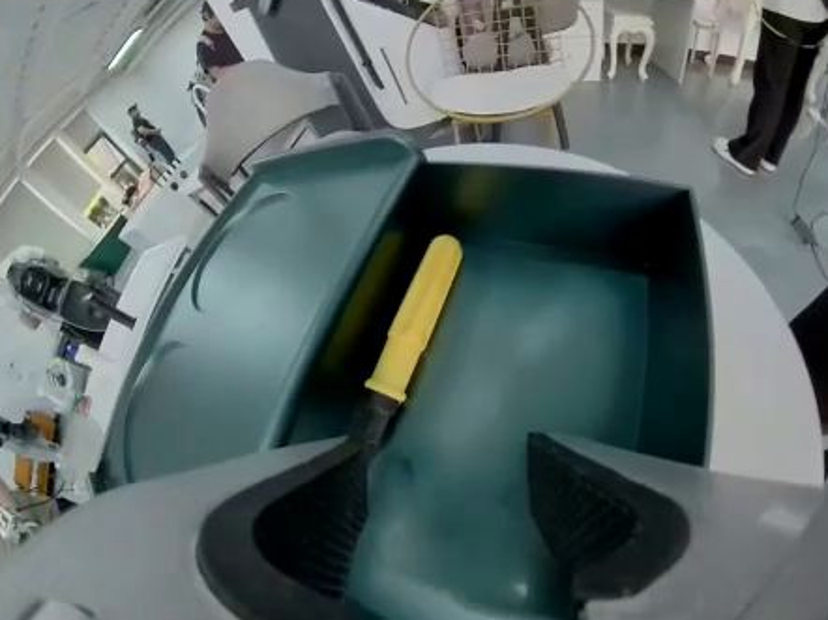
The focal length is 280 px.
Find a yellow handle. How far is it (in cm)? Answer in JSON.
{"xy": [416, 315], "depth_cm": 14.0}
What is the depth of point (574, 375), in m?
0.13
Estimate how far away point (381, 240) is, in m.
0.12
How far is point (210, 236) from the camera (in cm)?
15.7
